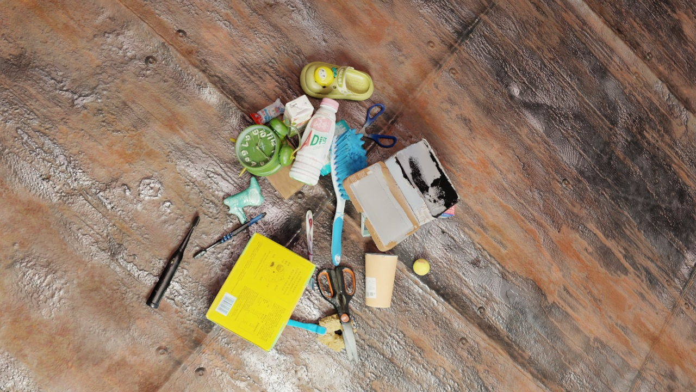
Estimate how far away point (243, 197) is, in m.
1.12
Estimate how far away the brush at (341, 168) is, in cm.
114.9
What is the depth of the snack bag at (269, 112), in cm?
117.8
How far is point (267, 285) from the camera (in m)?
1.05
